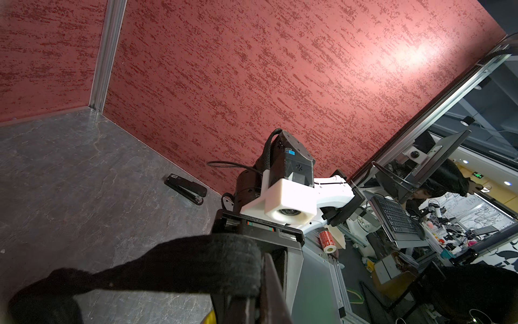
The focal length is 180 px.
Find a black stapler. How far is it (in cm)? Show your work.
Position in the image: (189, 189)
Opposite edges: (169, 175), (202, 197)
Span in the image = √((202 − 169)² + (197 − 175)²) = 40 px
Actual span ≈ 13.8 cm
Depth = focal length × actual span ÷ span in the image = 180 × 13.8 ÷ 40 = 62.1 cm
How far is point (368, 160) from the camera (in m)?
0.697
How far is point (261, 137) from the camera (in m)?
0.715
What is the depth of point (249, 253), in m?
0.080
